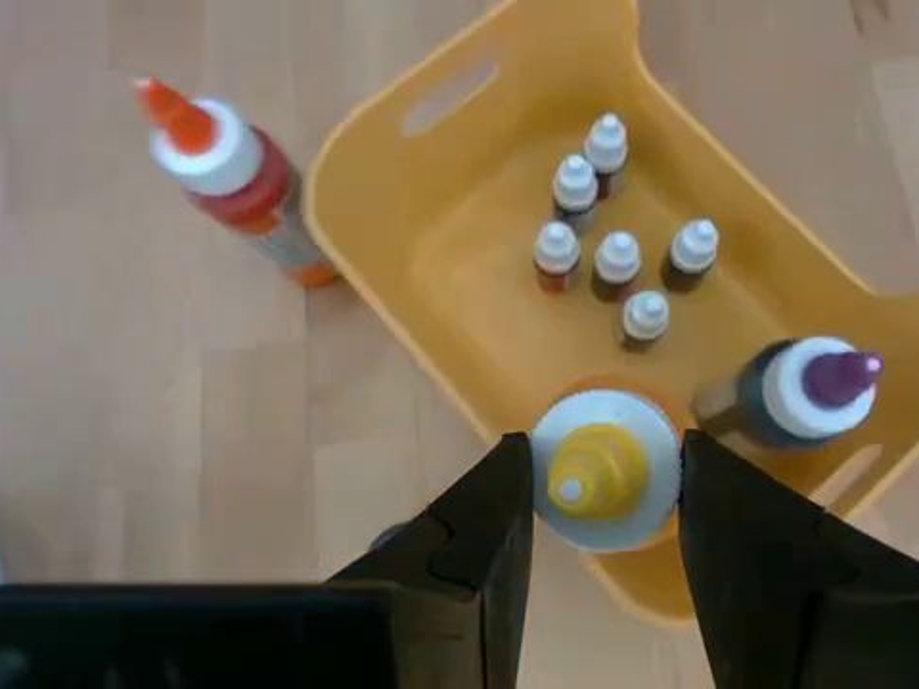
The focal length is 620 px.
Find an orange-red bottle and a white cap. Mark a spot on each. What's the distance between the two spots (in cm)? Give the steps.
Orange-red bottle: pixel (223, 155), depth ≈ 19.1 cm
White cap: pixel (609, 136), depth ≈ 24.9 cm
Gap in the image plane ≈ 12.8 cm
Depth gap = 24.9 - 19.1 = 5.8 cm
Total distance = sqrt(gap in the image plane^2 + depth gap^2) = sqrt(12.8^2 + 5.8^2) = 14.1 cm
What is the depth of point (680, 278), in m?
0.264
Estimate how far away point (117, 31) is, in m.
0.313
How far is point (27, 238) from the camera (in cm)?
28.7
